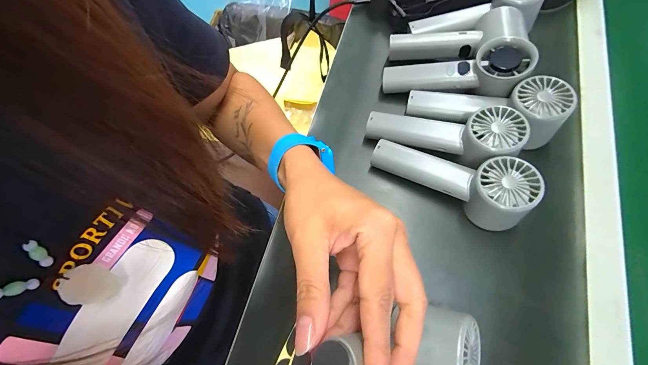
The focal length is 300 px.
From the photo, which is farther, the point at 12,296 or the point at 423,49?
the point at 423,49

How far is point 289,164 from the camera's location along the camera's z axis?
0.719 ft

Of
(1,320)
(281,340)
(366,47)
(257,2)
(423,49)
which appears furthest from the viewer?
(257,2)

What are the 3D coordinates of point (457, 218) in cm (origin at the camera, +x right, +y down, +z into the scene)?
(14.0, 3.8, 31.4)

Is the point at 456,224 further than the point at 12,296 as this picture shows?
Yes

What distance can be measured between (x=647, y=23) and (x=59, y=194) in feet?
2.69

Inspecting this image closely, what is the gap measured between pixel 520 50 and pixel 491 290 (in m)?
0.25

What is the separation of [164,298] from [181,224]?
5.4 centimetres

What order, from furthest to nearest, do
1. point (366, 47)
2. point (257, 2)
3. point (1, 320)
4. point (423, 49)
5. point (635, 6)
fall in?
point (257, 2), point (635, 6), point (366, 47), point (423, 49), point (1, 320)

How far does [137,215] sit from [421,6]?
0.42m

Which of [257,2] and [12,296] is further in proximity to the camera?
[257,2]

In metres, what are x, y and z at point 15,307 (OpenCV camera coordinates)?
(-0.152, 0.061, 0.146)

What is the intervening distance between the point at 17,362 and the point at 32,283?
3.9 centimetres

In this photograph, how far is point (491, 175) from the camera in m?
0.27

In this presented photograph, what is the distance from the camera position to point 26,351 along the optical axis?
151 millimetres

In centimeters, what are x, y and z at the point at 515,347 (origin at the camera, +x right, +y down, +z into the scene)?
(17.2, 14.7, 26.6)

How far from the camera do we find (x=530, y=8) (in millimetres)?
348

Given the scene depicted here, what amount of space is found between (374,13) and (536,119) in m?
0.27

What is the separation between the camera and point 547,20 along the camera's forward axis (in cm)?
41.1

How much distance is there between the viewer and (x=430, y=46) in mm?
372

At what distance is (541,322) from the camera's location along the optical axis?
269mm

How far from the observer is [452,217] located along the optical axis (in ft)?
1.03

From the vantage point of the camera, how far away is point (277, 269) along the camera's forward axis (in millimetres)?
371
